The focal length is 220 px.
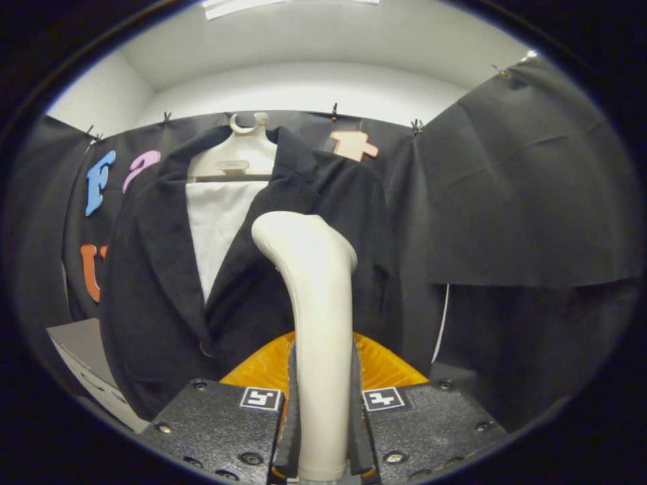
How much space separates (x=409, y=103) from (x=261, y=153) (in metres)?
1.029

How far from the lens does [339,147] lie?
0.780 metres

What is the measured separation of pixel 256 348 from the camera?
0.195 m

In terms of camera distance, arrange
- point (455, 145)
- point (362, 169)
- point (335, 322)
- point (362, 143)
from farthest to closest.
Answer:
point (362, 143) → point (455, 145) → point (362, 169) → point (335, 322)

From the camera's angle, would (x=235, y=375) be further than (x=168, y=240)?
No

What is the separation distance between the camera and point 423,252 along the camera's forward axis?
2.440 ft

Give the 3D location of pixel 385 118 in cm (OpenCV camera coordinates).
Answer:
(28.8, -67.9, 83.6)

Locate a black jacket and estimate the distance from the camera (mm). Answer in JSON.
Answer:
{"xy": [160, 283], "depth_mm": 177}

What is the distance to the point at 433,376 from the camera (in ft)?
2.038

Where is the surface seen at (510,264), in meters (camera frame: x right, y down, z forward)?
(0.447, 0.058, 0.369)

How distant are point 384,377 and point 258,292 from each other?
0.533ft

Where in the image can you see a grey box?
(82, 356)

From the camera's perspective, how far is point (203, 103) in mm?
697

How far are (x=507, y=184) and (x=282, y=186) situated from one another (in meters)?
0.536

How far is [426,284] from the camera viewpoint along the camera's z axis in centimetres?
70.1

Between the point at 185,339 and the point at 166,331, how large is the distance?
0.028 meters

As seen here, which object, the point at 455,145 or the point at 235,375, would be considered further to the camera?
the point at 455,145

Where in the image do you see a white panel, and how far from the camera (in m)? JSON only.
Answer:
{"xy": [217, 222], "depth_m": 0.222}

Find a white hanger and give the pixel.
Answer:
[237, 151]

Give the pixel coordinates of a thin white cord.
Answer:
(443,323)

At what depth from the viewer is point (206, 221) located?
0.729 ft

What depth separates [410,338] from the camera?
67.5 cm

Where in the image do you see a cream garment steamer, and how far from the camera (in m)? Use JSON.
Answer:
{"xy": [316, 316], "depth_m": 0.111}
